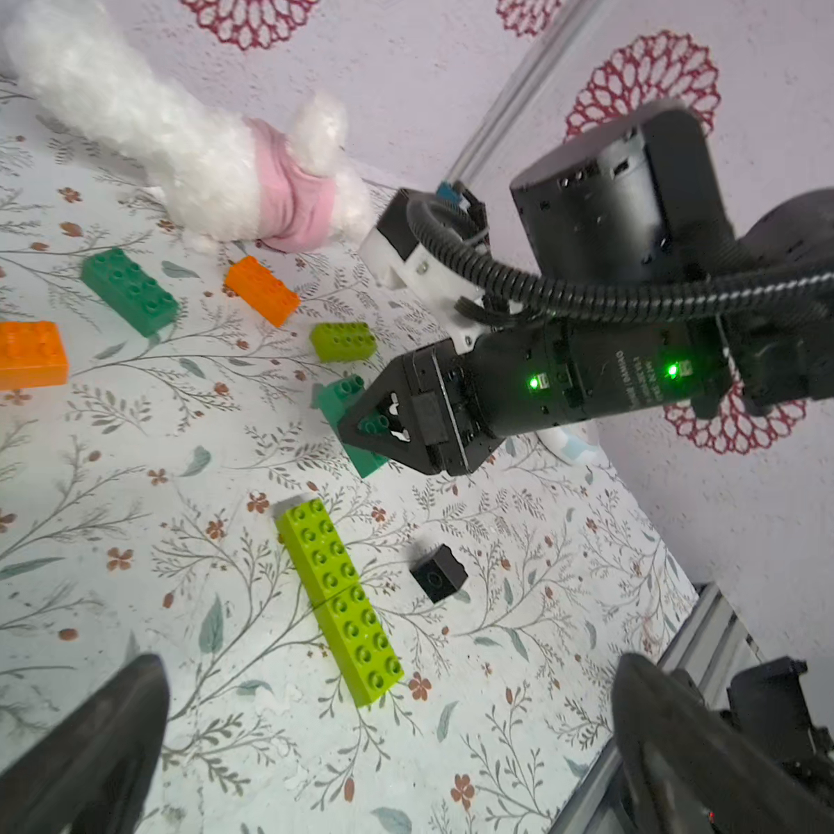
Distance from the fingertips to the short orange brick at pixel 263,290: 39.3 centimeters.
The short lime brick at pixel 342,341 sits 38.3 centimeters from the gripper's fingertips.
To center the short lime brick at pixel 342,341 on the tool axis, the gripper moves 5.3 centimeters left and 6.0 centimeters down.
